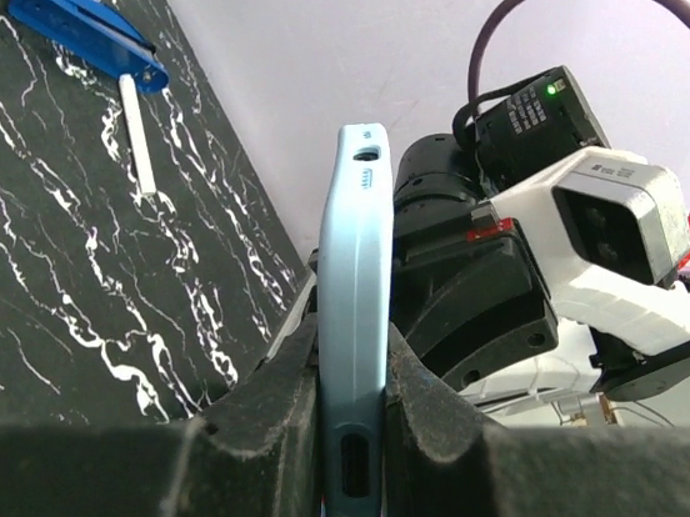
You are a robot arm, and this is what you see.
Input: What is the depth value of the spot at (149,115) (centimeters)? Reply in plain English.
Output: The depth is 55.5 centimeters.
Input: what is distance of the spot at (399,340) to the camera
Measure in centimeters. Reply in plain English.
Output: Its depth is about 11.8 centimeters.
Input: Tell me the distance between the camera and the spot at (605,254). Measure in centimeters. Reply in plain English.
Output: It's roughly 22.0 centimeters from the lens.
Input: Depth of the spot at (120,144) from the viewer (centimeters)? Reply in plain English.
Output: Roughly 49.9 centimeters.
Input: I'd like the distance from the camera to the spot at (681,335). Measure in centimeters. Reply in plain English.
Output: 44.6 centimeters from the camera.
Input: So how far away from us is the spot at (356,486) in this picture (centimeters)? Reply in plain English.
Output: 9.9 centimeters, roughly.
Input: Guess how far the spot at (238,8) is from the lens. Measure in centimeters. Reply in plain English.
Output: I'd say 69.2 centimeters.
